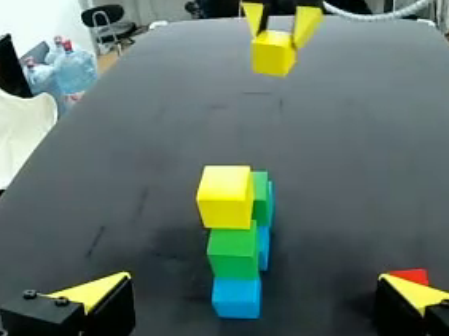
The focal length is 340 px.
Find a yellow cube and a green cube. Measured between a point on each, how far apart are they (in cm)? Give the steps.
Yellow cube: at (225, 196), depth ≈ 20.3 cm
Green cube: at (231, 252), depth ≈ 20.6 cm
Difference across the image ≈ 3.6 cm
Depth difference = 20.6 - 20.3 = 0.3 cm
Total distance = sqrt(difference across the image^2 + depth difference^2) = sqrt(3.6^2 + 0.3^2) = 3.6 cm
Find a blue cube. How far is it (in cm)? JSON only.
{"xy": [234, 296], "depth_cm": 21.0}
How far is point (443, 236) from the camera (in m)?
0.261
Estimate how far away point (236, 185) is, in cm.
20.9
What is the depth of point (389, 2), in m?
2.446
